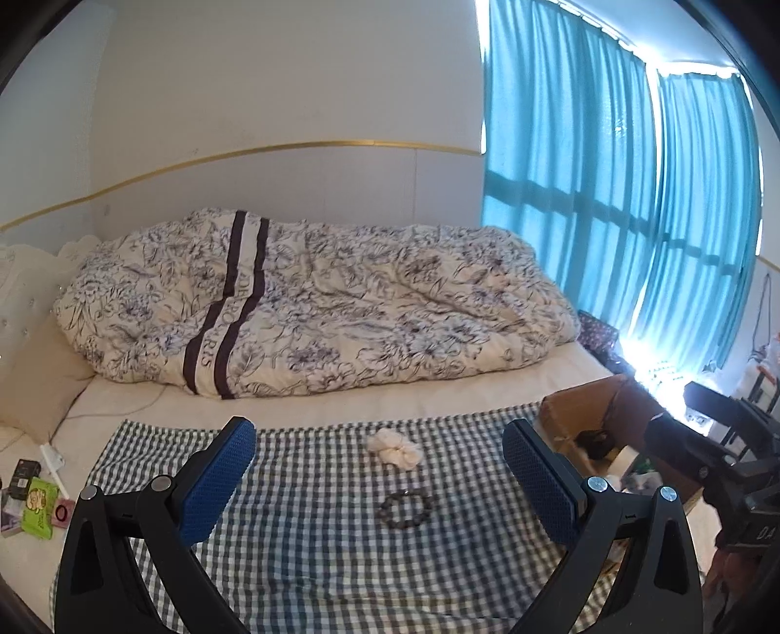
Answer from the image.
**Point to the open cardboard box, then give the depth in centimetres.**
(571, 415), 42.1 centimetres

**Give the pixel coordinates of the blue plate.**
no blue plate in this image

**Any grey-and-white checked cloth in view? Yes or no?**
yes

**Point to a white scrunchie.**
(393, 450)

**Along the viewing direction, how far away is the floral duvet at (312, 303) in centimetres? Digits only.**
85.0

